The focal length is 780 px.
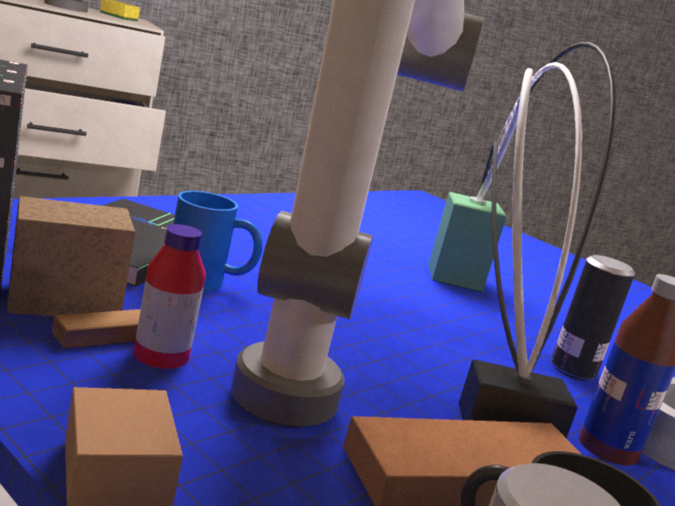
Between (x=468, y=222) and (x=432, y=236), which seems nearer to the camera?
(x=468, y=222)

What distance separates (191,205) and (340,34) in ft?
1.146

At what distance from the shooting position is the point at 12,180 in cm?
69.3

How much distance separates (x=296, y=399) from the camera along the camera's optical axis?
62.5cm

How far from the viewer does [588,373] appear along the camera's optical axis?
86.8 centimetres

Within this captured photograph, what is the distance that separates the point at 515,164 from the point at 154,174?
222.4 centimetres

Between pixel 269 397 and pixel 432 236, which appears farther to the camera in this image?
pixel 432 236

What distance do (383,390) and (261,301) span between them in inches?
7.95

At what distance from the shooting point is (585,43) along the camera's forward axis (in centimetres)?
93.3

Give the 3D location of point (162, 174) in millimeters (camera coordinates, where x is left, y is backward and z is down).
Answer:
(630, -2809, -281)

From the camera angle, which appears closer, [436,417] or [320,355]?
[320,355]

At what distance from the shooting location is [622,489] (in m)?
0.531

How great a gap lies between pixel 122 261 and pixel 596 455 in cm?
47.1

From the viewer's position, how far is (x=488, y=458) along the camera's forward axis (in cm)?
60.4

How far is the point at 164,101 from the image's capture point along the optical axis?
106.86 inches

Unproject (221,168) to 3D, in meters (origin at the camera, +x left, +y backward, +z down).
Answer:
(0.429, -2.890, -0.314)

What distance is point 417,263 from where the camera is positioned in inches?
45.19
